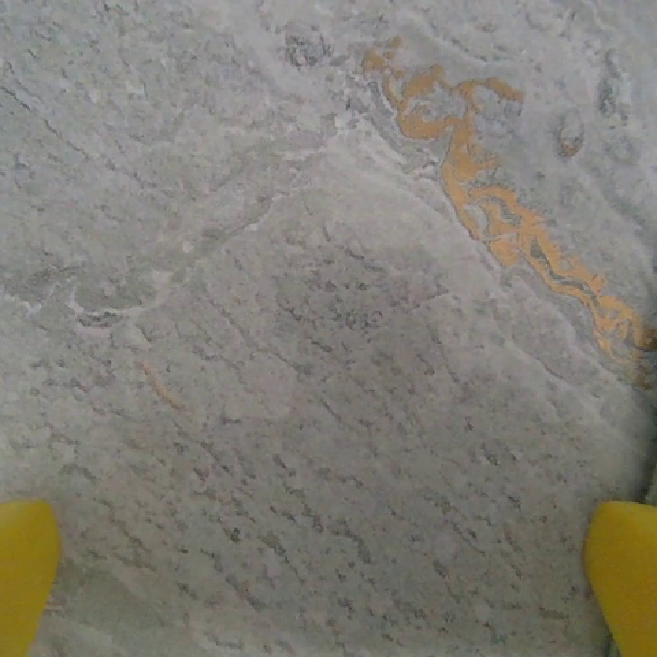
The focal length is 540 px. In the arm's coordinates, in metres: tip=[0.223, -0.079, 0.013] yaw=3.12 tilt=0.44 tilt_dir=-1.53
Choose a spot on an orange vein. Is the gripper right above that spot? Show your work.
Orange vein: at (489, 193)
Where the gripper would land: (324, 525)
Gap right in the picture ≈ 0.029 m
Gap up in the picture ≈ 0.059 m
Picture right, in the arm's axes = (cos(yaw), sin(yaw)) = (cos(3.12), sin(3.12)) = (-1.000, 0.022)
Picture up, in the arm's axes = (-sin(yaw), cos(yaw)) = (-0.022, -1.000)
Move = gap right · picture right + gap up · picture up = 0.029 · (-1.000, 0.022) + 0.059 · (-0.022, -1.000) = (-0.030, -0.058) m
Goal = tip + move = (0.223, -0.079) + (-0.030, -0.058) = (0.193, -0.137) m
Length of the move = √((-0.030)² + (-0.058)²) = 0.065 m
Lined up (within 0.02 m)? 0.065 ≥ 0.02, so no
